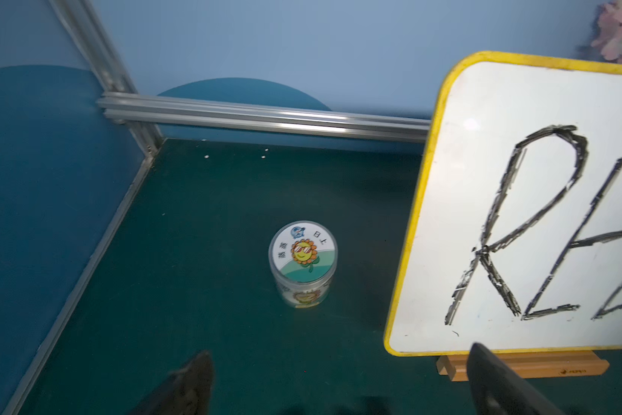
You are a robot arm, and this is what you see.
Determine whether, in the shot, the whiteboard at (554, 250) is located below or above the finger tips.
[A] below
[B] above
B
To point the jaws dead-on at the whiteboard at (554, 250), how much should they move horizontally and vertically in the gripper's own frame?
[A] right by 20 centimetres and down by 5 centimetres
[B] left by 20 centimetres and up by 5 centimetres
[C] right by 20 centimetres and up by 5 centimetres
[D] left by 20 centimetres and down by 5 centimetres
A
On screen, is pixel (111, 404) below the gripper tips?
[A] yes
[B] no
A
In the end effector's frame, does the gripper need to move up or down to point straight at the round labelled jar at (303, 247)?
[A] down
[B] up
A
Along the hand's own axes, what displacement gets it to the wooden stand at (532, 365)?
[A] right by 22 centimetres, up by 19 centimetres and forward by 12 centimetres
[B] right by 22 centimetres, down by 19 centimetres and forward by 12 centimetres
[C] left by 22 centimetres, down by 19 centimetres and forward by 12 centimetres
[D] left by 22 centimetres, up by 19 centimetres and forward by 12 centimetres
B
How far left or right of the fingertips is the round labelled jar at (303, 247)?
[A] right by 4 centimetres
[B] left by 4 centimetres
B
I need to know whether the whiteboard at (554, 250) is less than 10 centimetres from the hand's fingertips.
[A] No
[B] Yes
A
